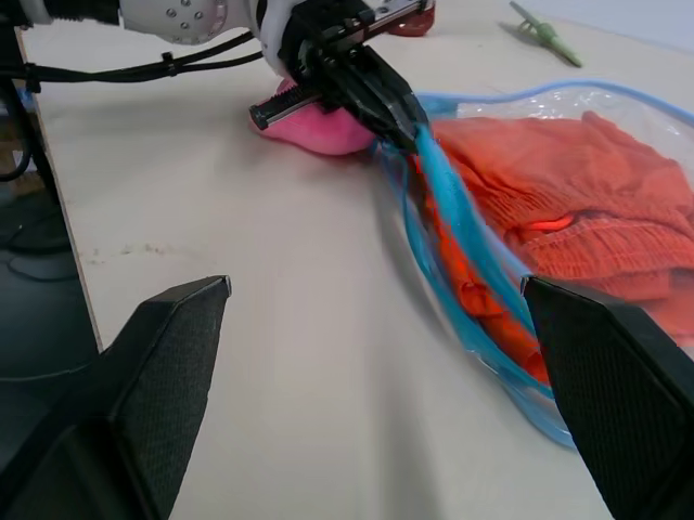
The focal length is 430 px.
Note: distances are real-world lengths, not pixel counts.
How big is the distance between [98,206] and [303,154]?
138 mm

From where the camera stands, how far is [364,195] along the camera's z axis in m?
0.280

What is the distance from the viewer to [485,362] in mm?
187

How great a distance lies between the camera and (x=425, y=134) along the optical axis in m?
0.210

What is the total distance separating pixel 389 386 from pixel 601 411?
0.373 ft

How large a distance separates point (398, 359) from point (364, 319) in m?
0.027

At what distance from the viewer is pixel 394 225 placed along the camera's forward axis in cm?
25.8

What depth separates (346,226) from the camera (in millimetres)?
257

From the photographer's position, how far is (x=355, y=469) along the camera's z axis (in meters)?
0.153

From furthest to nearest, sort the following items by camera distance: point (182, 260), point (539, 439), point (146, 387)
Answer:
point (182, 260), point (539, 439), point (146, 387)

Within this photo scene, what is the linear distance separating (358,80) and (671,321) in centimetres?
18.4

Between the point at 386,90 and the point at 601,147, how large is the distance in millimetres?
141

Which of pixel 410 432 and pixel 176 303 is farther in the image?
pixel 410 432

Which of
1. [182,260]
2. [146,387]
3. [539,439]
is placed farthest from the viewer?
[182,260]

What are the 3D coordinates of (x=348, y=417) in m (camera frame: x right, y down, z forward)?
(0.002, 0.063, 0.169)

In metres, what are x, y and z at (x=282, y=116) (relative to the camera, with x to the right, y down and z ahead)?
(-0.033, -0.078, 0.236)

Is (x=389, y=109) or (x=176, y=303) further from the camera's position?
(x=389, y=109)

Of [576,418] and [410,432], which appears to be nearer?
[576,418]

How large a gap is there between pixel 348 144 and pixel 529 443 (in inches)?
7.65

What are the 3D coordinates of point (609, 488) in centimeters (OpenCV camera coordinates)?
(4.4, 3.8, 7.0)

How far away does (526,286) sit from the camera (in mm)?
101

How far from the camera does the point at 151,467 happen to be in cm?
6.2

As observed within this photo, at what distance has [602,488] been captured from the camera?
72mm
